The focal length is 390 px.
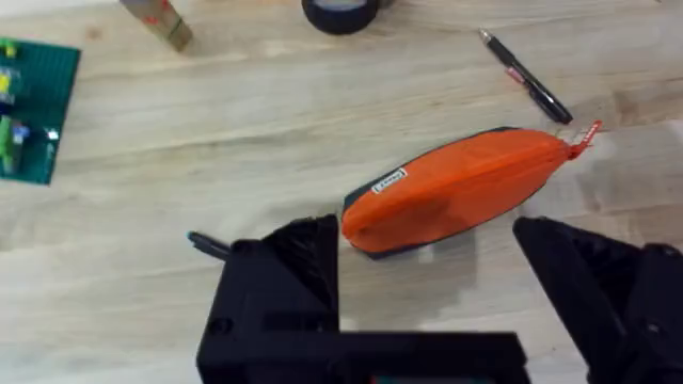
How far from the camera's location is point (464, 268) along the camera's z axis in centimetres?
41.9

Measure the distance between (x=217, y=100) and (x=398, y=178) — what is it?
0.23 meters

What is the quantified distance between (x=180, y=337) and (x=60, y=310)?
13.5 cm

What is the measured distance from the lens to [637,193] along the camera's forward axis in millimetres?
427

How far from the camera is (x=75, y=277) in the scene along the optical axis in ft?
1.39

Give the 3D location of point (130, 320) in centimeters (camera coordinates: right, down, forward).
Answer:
(-22.3, 13.3, 41.6)

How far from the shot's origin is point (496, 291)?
0.42 metres

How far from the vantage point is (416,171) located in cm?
36.5

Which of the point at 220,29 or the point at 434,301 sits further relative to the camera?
the point at 220,29

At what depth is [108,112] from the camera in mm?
444

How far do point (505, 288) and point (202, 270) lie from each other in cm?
32.7

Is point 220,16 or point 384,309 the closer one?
point 384,309

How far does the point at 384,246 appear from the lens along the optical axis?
0.39 m

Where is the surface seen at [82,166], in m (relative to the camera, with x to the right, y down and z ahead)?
(-0.288, -0.033, 0.437)

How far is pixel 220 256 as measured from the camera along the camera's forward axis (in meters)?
0.42

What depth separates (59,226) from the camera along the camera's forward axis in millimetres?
429

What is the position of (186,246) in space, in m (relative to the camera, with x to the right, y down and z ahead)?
(-0.167, 0.056, 0.425)

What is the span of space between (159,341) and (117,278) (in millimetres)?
82

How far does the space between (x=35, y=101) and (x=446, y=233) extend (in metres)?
0.48

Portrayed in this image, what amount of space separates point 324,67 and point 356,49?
43mm
